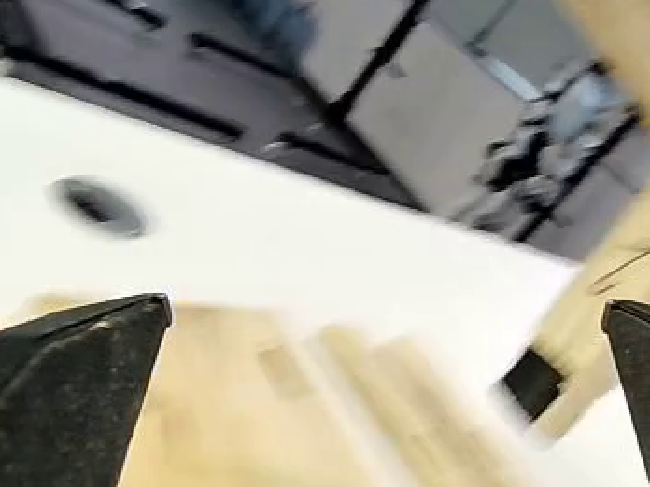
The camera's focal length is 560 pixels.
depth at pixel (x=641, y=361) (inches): 3.2
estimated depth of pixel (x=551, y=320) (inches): 8.3
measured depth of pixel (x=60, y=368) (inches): 2.8
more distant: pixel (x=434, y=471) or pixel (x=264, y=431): pixel (x=434, y=471)
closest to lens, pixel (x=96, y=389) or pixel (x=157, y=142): pixel (x=96, y=389)
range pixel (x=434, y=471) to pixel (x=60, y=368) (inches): 12.4
